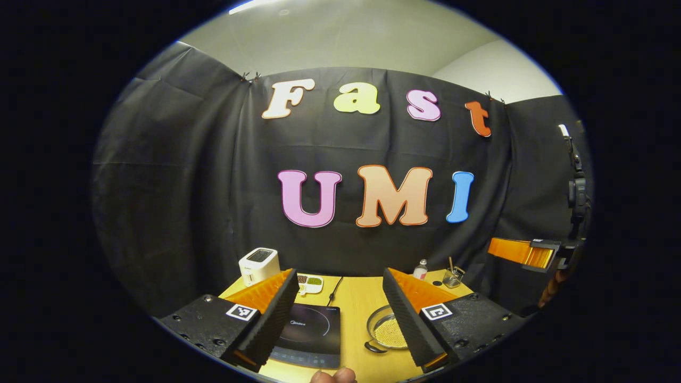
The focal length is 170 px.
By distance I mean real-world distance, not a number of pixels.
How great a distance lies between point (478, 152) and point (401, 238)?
700mm

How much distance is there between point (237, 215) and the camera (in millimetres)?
778

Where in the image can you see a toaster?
[259, 265]

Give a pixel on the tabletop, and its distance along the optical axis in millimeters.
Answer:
[357,302], 572 millimeters

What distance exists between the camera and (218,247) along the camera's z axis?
0.721 metres

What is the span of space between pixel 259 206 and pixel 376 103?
2.661 feet

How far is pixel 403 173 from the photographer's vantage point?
718mm

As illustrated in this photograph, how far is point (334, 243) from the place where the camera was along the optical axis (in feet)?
2.544

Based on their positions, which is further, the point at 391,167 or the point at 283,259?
the point at 283,259

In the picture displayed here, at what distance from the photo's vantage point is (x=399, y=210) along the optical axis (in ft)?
2.394

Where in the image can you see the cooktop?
(311, 335)

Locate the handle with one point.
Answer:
[374,348]

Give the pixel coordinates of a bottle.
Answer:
(420,269)

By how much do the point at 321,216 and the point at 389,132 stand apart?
533mm

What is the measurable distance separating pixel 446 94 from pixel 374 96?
17.75 inches

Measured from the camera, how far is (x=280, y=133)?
0.736 metres

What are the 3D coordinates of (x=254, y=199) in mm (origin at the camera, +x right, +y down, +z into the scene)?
(-433, 26, 782)

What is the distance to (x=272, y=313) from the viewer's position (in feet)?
0.231

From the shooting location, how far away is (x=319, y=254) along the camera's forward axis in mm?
787

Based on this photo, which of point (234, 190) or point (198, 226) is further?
point (234, 190)

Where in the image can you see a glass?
(454, 276)

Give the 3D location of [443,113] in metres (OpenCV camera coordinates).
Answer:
(0.547, -0.489, 0.674)
